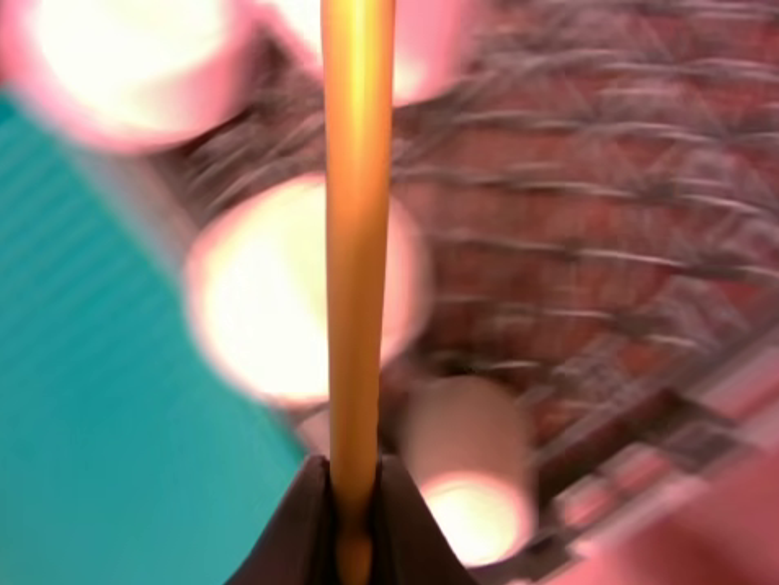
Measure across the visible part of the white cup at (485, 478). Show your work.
Real size ≈ 9.8 cm
Endpoints: (436, 380), (520, 548)
Size in the image = √((520 − 436)² + (548 − 380)²) = 188 px
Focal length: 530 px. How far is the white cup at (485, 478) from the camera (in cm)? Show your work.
Depth = focal length × real size ÷ size in the image = 530 × 9.8 ÷ 188 = 27.6 cm
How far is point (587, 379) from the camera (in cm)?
33.8
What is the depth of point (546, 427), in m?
0.345
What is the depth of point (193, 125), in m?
0.271
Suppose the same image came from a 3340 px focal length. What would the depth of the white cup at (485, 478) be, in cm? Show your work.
Depth = focal length × real size ÷ size in the image = 3340 × 9.8 ÷ 188 = 174.1 cm
